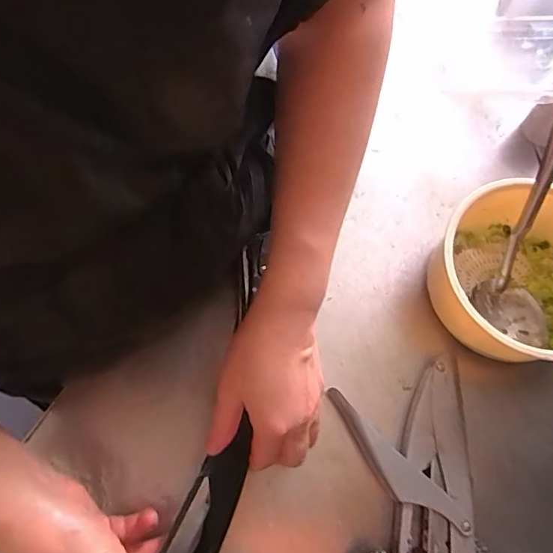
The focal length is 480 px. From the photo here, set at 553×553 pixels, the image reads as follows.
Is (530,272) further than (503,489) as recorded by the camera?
Yes

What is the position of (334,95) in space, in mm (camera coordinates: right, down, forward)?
(34, -106, 273)

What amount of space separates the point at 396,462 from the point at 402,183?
253mm

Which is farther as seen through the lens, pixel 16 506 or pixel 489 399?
pixel 489 399

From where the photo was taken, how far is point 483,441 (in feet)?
1.320

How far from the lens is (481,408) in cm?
40.4

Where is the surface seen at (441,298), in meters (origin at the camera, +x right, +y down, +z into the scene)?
(0.138, 0.017, 0.408)

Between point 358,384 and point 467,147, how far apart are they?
0.879 feet

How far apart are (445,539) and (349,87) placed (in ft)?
1.035

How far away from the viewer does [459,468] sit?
36.6cm

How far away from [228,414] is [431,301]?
20.4cm

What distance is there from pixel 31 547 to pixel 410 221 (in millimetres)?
377

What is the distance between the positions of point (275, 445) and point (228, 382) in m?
0.054

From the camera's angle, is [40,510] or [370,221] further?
[370,221]

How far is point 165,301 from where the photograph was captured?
0.332m

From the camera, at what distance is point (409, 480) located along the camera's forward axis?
1.195 feet

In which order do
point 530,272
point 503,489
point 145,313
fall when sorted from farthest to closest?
point 530,272 → point 503,489 → point 145,313

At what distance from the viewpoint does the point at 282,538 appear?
1.228 ft

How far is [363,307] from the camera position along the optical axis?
0.432 meters

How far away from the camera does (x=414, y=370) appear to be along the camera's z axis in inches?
16.18

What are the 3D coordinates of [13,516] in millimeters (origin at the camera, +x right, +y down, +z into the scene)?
(-145, 131, 271)

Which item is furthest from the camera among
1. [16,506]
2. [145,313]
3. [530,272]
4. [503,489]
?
[530,272]

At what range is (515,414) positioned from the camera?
404 millimetres
